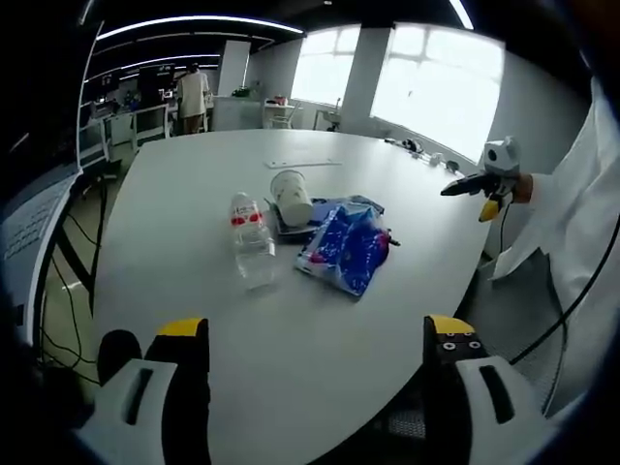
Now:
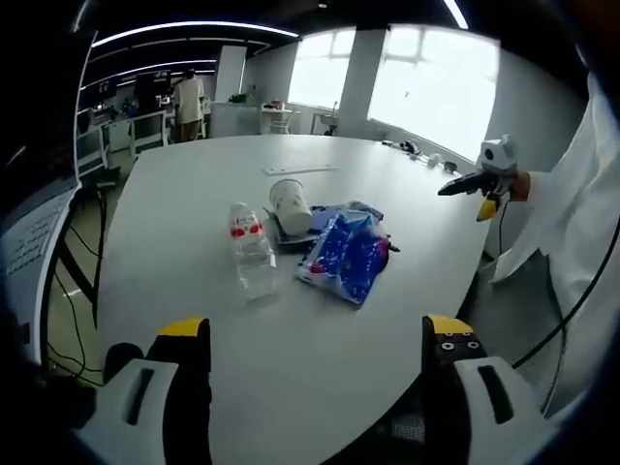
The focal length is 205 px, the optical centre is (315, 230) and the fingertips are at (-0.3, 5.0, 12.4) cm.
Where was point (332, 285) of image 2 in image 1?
[331, 276]
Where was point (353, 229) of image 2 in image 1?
[353, 221]
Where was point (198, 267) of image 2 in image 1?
[196, 257]
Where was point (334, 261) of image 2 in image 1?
[334, 252]
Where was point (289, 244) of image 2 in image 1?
[288, 235]
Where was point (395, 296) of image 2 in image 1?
[396, 293]
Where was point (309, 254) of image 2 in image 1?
[309, 244]
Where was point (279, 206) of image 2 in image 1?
[280, 197]
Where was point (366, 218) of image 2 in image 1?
[367, 210]
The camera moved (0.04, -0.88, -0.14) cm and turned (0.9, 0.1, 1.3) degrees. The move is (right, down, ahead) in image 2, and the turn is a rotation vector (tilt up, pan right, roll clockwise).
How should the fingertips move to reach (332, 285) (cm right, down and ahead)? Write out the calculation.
In image 1: (331, 276)
Lens distortion: small
Without the rotation = (331, 276) rotated by (-0.9, -0.1, -1.3) degrees = (332, 279)
Parallax in y = 279 - 285 = -6 px, too small to triangulate
Depth ≈ 26.0 cm
Right of the camera ≈ 2.1 cm
Down from the camera ≈ 7.2 cm
From the fingertips = (right, down, depth) - fingertips = (2.1, 7.2, 26.0) - (-0.3, 5.0, 12.4) = (2.4, 2.2, 13.6) cm
Between the fingers? no
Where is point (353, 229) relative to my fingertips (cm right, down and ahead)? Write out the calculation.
In image 1: (353, 221)
Lens distortion: small
Without the rotation = (353, 221) rotated by (-0.9, -0.1, -1.3) degrees = (352, 223)
Parallax in y = 223 - 229 = -6 px, too small to triangulate
Depth ≈ 32.1 cm
Right of the camera = (x - centre x) * depth / focal length = (353 - 315) * 32.1 / 205 = 6.0 cm
Down from the camera = (y - centre y) * depth / focal length = (229 - 230) * 32.1 / 205 = -0.2 cm
From the fingertips = (right, down, depth) - fingertips = (6.0, -0.2, 32.1) - (-0.3, 5.0, 12.4) = (6.3, -5.2, 19.7) cm
Between the fingers? no
